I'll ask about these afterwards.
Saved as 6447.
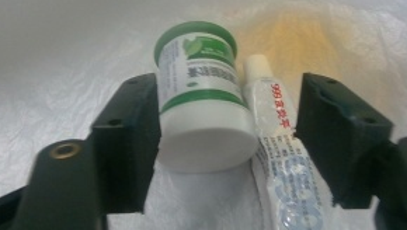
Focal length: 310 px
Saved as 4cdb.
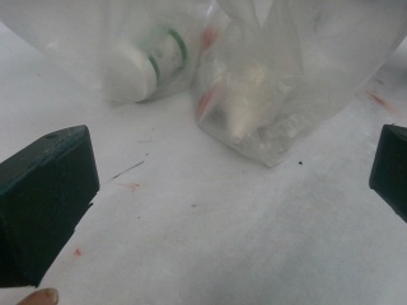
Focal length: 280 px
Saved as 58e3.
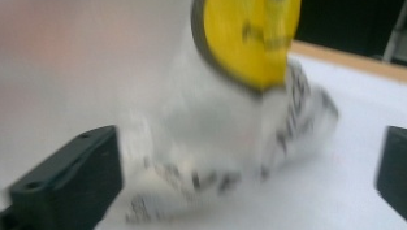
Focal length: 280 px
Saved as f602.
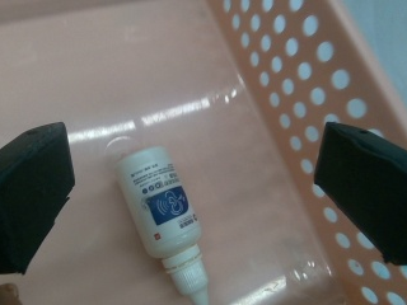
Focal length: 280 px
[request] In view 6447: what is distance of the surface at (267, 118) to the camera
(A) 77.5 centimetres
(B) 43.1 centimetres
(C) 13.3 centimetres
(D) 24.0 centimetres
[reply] C
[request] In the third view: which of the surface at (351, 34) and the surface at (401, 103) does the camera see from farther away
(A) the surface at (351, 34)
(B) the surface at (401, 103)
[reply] A
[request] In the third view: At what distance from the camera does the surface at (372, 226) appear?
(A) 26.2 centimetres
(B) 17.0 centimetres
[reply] B
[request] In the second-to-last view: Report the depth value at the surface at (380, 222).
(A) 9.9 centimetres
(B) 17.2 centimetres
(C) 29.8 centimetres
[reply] B
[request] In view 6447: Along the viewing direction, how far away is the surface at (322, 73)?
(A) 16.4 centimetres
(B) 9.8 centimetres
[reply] A
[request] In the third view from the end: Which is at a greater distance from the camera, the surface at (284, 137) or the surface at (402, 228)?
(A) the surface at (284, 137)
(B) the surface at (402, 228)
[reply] A
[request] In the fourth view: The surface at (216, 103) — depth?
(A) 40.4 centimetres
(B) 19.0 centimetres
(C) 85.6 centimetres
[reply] B
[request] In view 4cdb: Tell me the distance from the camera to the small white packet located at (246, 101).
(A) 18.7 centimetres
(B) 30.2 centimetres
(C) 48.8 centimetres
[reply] A
